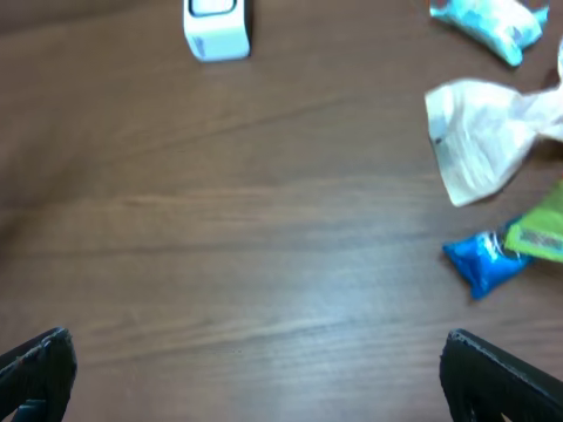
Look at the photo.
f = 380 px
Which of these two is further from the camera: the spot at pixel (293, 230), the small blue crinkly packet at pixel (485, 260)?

spot at pixel (293, 230)

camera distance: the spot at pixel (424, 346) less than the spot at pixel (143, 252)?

Yes.

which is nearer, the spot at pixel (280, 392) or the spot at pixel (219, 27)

spot at pixel (280, 392)

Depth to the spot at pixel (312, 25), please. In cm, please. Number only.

55.8

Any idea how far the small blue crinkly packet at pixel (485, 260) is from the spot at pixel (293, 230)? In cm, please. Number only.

19.7

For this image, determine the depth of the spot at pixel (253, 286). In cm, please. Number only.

43.7

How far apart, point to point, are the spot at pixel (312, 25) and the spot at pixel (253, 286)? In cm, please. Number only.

38.6

